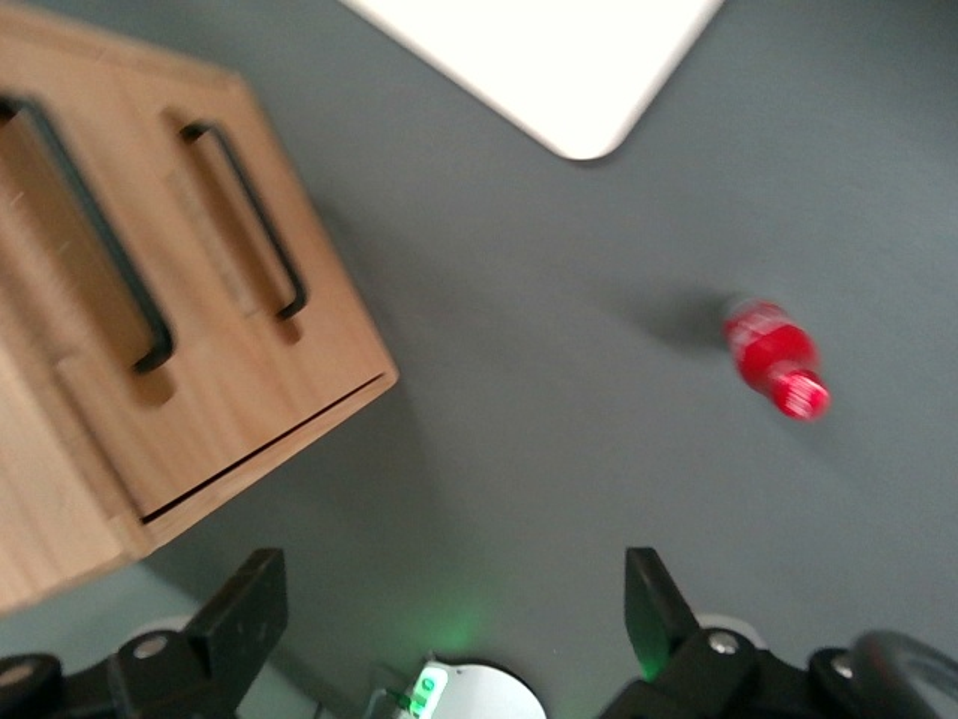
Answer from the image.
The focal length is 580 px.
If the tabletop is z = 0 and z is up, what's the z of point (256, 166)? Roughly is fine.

6 cm

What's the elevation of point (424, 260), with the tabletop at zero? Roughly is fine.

0 cm

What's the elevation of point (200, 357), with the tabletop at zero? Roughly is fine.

23 cm

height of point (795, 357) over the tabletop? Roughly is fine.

13 cm

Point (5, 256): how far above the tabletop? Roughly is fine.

31 cm

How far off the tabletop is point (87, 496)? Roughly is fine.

34 cm

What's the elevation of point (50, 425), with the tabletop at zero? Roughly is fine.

34 cm

